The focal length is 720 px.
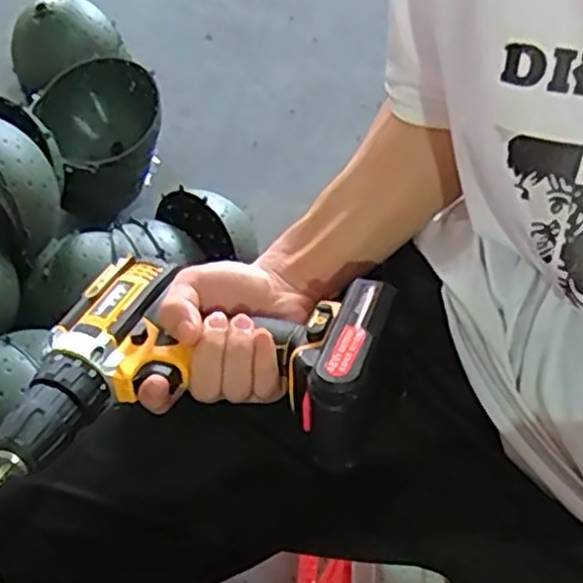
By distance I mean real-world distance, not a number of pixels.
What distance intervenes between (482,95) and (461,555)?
0.274 metres

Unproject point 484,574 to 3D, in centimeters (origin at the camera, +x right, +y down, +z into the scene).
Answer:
(12.5, 18.3, 44.2)

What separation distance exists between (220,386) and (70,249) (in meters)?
0.740

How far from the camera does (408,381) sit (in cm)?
47.3

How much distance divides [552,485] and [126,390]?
0.274 m

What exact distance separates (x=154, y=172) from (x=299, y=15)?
0.526m

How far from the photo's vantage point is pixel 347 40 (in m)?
1.596

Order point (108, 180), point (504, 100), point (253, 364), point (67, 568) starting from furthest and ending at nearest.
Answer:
point (108, 180) → point (67, 568) → point (253, 364) → point (504, 100)

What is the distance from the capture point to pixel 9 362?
84.4 cm

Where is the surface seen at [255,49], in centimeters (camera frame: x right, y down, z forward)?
(-7.8, -48.2, 163.1)

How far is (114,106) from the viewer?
4.580ft

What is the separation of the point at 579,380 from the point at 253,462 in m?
0.210

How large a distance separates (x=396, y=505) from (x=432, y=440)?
0.050m

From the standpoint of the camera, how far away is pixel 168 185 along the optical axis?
1399 mm

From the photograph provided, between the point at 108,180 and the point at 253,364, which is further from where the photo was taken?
the point at 108,180

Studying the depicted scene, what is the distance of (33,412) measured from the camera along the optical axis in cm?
40.7

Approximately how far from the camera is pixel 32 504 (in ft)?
1.527

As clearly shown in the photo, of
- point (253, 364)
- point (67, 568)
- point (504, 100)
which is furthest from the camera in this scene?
point (67, 568)

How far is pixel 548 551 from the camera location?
1.428 ft

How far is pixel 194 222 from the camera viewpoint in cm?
128.0

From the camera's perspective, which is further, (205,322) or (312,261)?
(312,261)

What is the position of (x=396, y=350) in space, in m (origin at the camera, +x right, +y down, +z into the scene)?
(0.068, 0.041, 0.475)

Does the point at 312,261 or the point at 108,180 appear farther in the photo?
the point at 108,180
